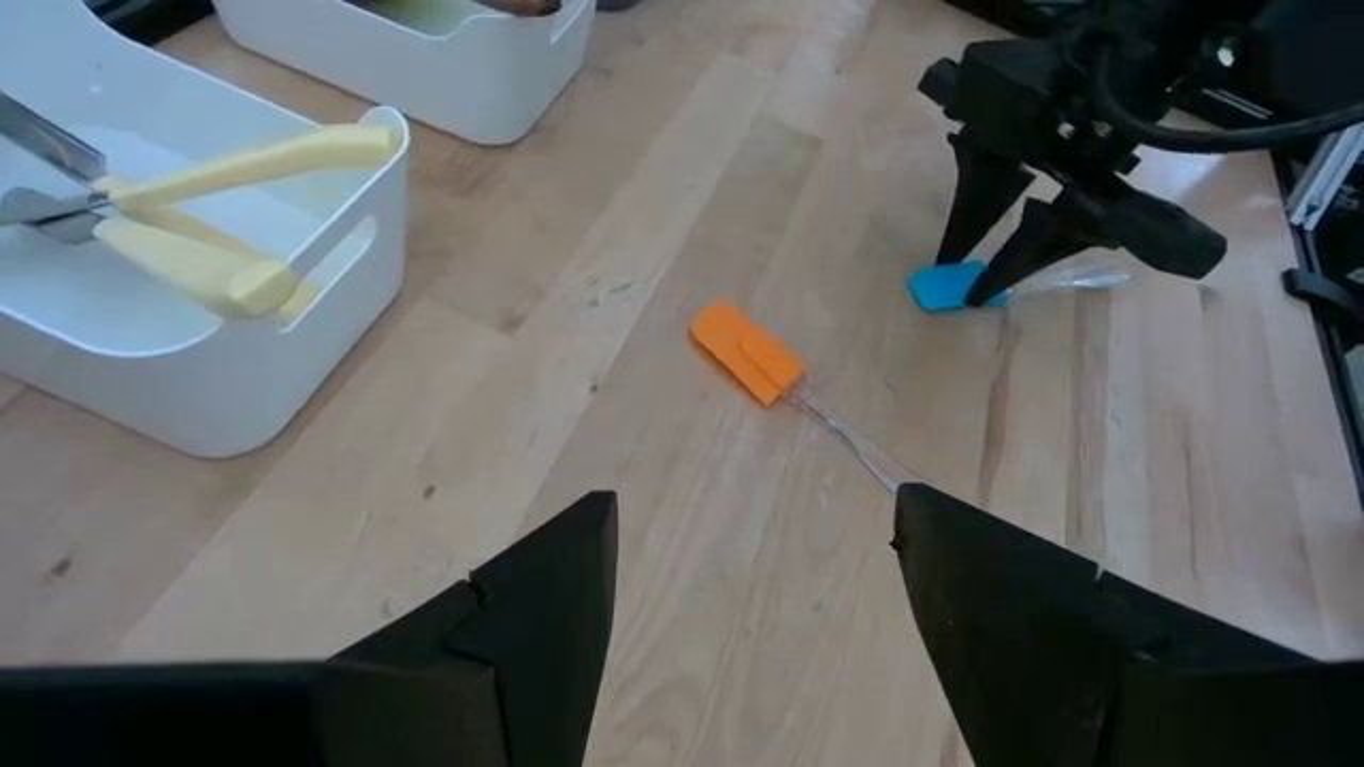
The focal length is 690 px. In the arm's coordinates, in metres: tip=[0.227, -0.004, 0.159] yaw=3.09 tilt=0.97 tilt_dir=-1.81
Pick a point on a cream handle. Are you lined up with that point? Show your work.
Cream handle: at (337, 145)
Spot straight below the gripper: (590, 702)
Error right in the picture ≈ -0.118 m
Error up in the picture ≈ 0.167 m
Picture right, in the arm's axes = (cos(yaw), sin(yaw)) = (cos(3.09), sin(3.09)) = (-0.999, 0.052)
Picture up, in the arm's axes = (-sin(yaw), cos(yaw)) = (-0.052, -0.999)
Move = error right × picture right + error up × picture up = -0.118 × (-0.999, 0.052) + 0.167 × (-0.052, -0.999) = (0.109, -0.173) m
New position = tip + move = (0.227, -0.004) + (0.109, -0.173) = (0.336, -0.177) m
Distance to move = √(0.109² + (-0.173)²) = 0.204 m
Lined up (within 0.02 m)? 0.204 ≥ 0.02, so no
